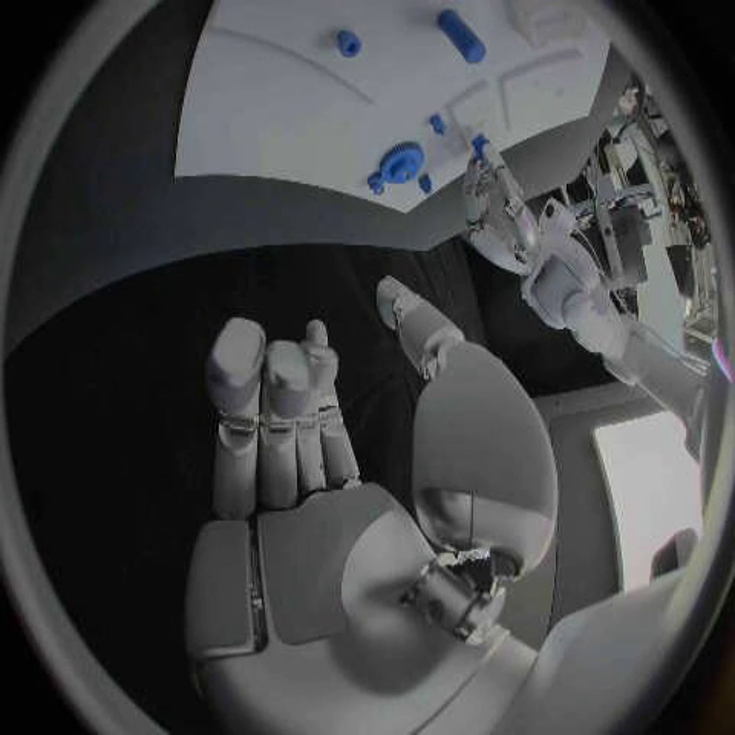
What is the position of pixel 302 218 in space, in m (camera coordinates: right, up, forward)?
(-0.092, 0.185, 0.281)

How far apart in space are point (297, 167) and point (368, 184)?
0.389 ft

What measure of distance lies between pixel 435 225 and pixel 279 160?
53.6 centimetres

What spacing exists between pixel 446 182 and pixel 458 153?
8.2 cm

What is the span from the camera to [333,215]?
1.017 feet

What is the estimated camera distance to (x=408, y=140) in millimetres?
187

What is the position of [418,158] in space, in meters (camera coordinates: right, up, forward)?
(0.073, 0.214, 0.207)

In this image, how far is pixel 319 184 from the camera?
0.720ft

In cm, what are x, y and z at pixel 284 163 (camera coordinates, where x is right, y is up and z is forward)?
(-7.9, 16.7, 16.2)

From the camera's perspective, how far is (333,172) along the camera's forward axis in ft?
0.68

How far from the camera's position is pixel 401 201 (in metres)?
0.34

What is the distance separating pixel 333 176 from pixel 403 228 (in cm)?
33.5

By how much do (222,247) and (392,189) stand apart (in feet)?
0.89

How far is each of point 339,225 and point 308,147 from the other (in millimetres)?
201

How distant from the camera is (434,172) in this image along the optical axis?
26.8 cm

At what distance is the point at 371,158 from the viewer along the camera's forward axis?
0.20 meters

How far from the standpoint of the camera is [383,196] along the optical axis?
30.2 centimetres

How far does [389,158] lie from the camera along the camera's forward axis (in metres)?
0.20
